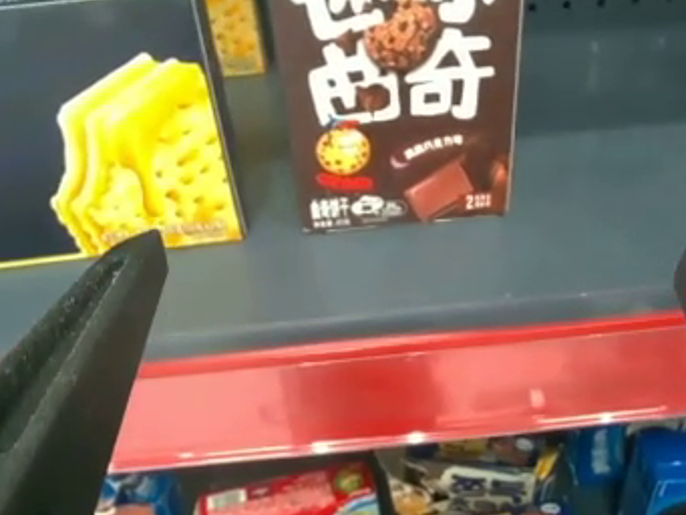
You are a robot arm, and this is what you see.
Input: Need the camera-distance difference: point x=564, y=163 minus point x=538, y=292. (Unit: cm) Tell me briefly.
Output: The gap is 7.2 centimeters.
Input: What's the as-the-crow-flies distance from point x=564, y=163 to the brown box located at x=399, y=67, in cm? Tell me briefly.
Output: About 11.5 centimeters, straight-line.
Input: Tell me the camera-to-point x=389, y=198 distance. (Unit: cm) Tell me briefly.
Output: That's 27.5 centimeters.
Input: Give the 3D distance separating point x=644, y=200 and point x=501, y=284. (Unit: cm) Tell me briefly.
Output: Around 9.0 centimeters.
